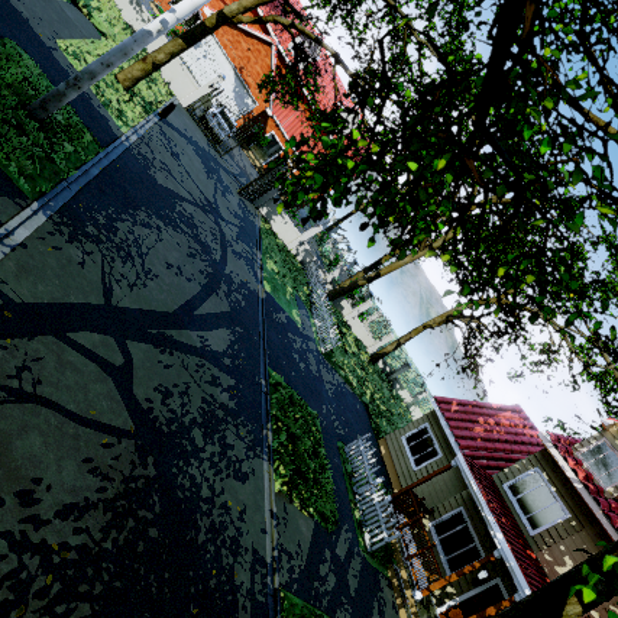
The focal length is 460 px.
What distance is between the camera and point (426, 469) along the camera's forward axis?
19091mm

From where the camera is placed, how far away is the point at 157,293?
10.8 metres

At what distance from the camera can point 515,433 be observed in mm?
20027

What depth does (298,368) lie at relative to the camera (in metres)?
17.1

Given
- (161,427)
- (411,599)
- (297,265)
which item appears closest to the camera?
(161,427)

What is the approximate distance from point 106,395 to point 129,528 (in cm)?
204

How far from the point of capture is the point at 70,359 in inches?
287

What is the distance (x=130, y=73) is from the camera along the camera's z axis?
16.4 meters

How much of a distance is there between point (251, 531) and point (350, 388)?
1392 cm

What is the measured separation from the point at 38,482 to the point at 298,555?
236 inches

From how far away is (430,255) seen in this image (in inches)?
197

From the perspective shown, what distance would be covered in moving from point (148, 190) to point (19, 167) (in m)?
5.19

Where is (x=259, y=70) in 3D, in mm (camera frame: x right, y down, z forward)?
(-3090, -15599, 30757)

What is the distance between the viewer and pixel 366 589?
1170 cm

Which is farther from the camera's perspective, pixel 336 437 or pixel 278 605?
pixel 336 437

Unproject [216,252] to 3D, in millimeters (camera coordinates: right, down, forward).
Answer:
(-3084, -1918, 16207)

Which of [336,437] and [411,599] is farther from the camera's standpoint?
[336,437]

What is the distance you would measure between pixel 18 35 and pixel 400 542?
17.2m

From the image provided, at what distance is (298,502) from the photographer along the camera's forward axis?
1120 centimetres

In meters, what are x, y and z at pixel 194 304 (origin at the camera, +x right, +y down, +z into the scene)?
(-2.88, -0.11, 12.27)

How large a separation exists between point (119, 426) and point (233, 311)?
7.39 metres

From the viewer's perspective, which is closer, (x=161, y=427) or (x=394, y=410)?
(x=161, y=427)

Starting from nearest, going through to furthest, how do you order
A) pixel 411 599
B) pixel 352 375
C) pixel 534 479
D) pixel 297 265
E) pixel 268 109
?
pixel 411 599, pixel 534 479, pixel 352 375, pixel 297 265, pixel 268 109
